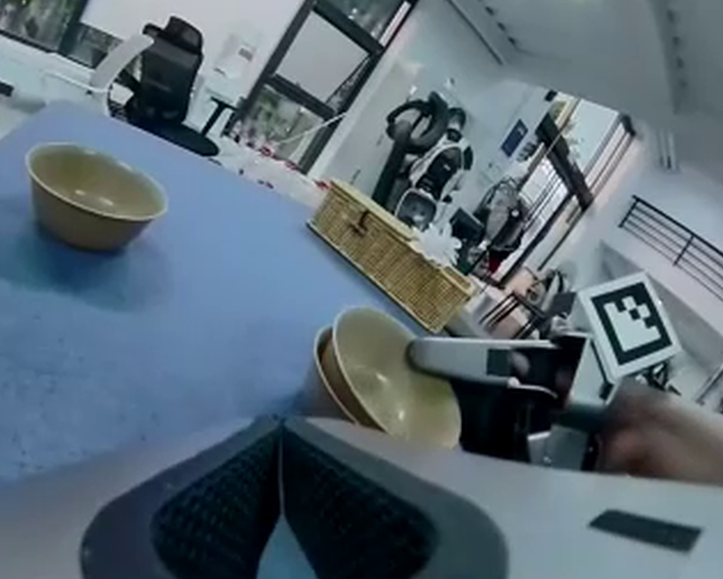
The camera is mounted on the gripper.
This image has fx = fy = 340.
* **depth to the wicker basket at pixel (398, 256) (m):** 0.59
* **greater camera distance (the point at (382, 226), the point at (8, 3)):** point at (8, 3)
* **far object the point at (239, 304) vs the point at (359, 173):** point at (359, 173)
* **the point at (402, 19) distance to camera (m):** 2.95
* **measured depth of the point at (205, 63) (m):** 2.37
